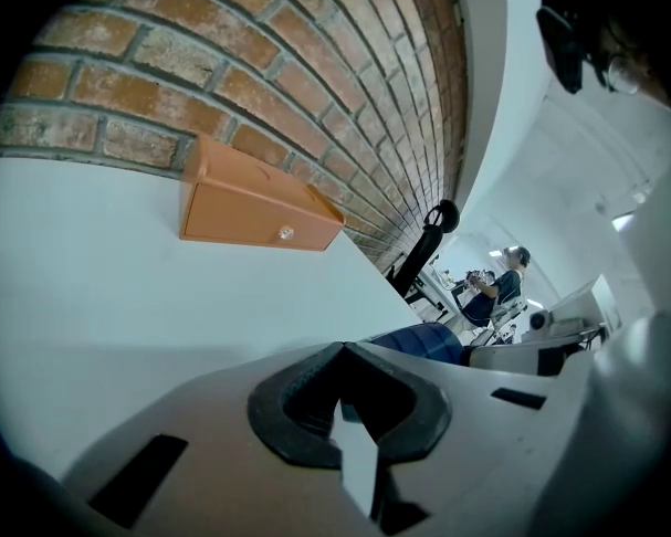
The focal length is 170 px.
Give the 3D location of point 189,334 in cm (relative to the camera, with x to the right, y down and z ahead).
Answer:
(-10.3, 4.7, 9.3)

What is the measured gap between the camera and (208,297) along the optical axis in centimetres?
12.1

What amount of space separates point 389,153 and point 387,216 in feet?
1.112

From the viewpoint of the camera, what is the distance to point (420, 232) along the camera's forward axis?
1419mm

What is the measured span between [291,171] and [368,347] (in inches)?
13.12

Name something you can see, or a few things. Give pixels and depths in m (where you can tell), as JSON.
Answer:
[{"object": "blue cup", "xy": [425, 341]}, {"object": "brick wall", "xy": [313, 61]}, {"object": "orange box", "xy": [259, 214], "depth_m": 0.174}]

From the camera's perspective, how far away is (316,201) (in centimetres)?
30.6

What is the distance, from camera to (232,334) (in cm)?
11.6

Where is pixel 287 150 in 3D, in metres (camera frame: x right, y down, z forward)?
(-0.087, -0.213, 0.259)

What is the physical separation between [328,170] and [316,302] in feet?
0.996

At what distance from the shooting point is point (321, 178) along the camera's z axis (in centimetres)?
35.6

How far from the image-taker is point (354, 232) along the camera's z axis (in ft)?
2.164

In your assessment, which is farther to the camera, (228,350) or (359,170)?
(359,170)

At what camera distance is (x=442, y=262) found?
12.359 ft

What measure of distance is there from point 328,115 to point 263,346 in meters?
0.368

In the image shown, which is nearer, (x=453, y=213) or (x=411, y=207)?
(x=453, y=213)

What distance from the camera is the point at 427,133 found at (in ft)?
1.359

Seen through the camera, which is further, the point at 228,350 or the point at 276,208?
the point at 276,208
